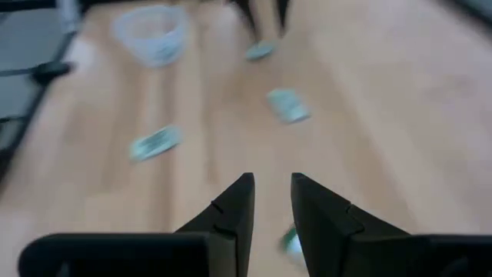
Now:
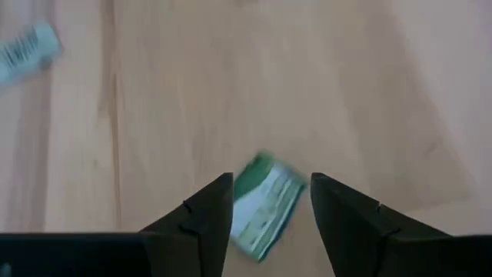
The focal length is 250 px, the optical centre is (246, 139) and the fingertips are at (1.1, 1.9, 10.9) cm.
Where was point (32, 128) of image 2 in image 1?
[162, 185]
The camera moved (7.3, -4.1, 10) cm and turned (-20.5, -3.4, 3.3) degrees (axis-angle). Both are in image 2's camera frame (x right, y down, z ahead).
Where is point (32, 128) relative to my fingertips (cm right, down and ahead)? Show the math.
In image 1: (162, 185)
Lens distortion: small
With the camera's turn undone = (162, 185) rotated by (20.5, 3.4, -3.3) degrees = (179, 99)
Disparity in x = 179 - 32 = 147 px
Pixels from centre = 179 - 246 = -67 px
Depth = (focal length * move right - pixels from centre * move ahead) / disparity = (250 * 7.3 - (-67) * 10) / 147 = (1825 - (-670)) / 147 = 2495 / 147 = 17.0 cm
Right of the camera ≈ -14.8 cm
Down from the camera ≈ -0.8 cm
Offset = (right, down, depth) - fingertips = (-14.8, -0.8, 17.0) - (1.1, 1.9, 10.9) = (-15.9, -2.7, 6.1) cm
If I closed now, would that point be between the fingertips? no
